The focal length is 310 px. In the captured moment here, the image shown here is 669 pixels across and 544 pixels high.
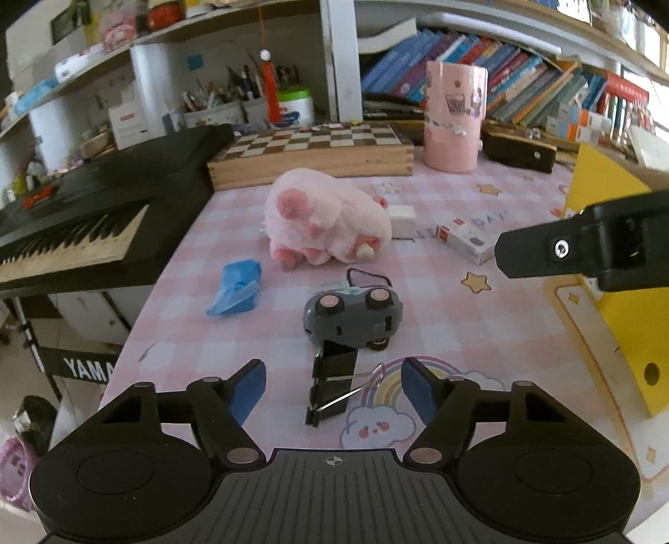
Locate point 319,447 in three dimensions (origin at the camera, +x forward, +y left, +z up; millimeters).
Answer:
(156, 9, -87)

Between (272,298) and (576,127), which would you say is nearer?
(272,298)

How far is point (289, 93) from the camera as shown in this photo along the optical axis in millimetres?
499

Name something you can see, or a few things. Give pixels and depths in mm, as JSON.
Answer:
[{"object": "black binder clip", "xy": [333, 387], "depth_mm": 153}, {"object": "white charger cube", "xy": [402, 216], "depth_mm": 276}, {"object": "crumpled blue wrapper", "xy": [236, 287], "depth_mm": 225}, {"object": "small white carton", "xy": [464, 243], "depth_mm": 259}, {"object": "pink plush pig", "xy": [326, 224], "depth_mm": 229}, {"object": "grey toy car", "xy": [354, 316], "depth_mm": 182}]

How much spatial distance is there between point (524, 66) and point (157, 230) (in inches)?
28.68

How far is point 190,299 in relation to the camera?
0.251 m

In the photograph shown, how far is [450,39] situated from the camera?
0.427 metres

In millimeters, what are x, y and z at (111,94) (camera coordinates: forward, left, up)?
(608, 664, 574)

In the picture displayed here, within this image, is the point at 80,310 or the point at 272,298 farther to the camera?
the point at 80,310

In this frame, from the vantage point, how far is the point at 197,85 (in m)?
0.588

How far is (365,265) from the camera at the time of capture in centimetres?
26.6

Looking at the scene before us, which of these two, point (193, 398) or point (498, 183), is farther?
point (498, 183)

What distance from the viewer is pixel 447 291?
0.236 metres

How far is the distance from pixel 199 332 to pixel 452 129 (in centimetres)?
39.0

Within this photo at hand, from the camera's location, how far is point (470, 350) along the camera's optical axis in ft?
0.636

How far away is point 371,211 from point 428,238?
3.05 inches

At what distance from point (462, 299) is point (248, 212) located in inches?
10.07

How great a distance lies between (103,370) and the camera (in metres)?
0.668
